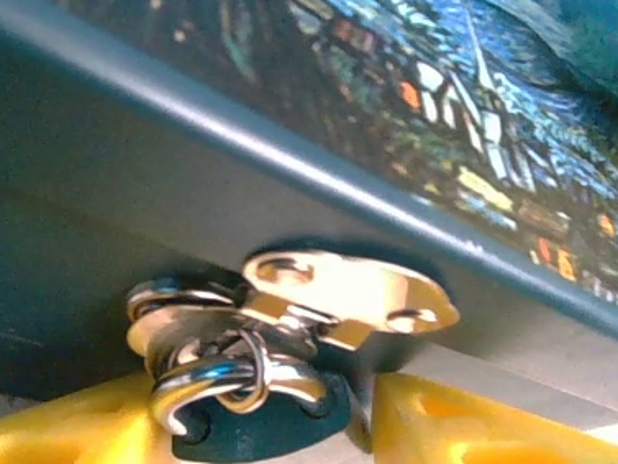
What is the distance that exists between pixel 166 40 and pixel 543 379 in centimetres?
6.6

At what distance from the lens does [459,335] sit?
73 mm

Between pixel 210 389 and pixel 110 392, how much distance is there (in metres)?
0.02

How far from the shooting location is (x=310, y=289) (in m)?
0.06

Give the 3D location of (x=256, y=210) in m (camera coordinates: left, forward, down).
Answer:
(0.004, 0.052, -0.002)

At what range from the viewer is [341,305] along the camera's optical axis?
6.4 centimetres

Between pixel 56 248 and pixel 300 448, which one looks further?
pixel 300 448

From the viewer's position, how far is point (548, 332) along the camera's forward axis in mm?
72

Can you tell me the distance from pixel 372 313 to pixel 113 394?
0.122ft

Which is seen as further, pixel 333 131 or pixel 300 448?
pixel 300 448

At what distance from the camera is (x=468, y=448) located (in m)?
0.07

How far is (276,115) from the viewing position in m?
0.05

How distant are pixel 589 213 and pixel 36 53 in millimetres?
67

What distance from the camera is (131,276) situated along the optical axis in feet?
0.23

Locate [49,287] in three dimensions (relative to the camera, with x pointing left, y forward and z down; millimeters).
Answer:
(29, 69, 6)

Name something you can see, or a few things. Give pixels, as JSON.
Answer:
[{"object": "steel ring", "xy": [217, 382]}]

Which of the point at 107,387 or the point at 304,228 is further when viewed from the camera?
the point at 107,387

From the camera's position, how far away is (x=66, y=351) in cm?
8.4
